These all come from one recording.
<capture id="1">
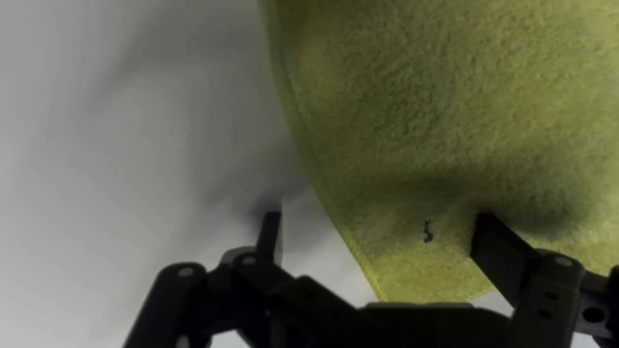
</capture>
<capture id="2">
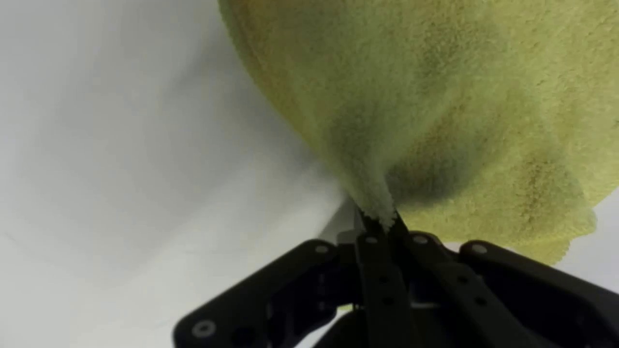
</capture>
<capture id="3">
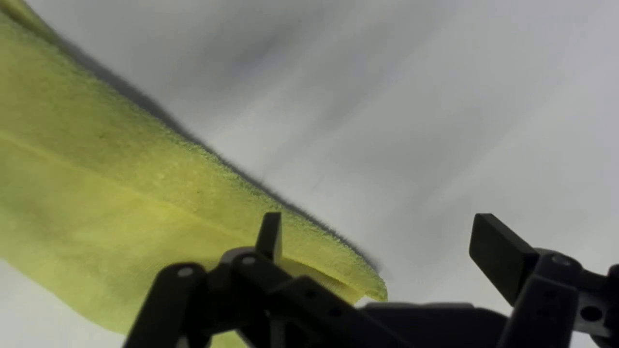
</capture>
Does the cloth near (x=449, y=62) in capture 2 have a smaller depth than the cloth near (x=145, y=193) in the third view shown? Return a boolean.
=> true
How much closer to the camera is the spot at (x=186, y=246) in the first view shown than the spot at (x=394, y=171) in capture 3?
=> 12.5 centimeters
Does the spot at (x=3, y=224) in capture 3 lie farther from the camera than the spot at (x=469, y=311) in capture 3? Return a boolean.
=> true
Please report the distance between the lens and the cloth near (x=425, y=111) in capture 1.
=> around 13.6 centimeters
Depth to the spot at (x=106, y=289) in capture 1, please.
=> around 16.8 centimeters
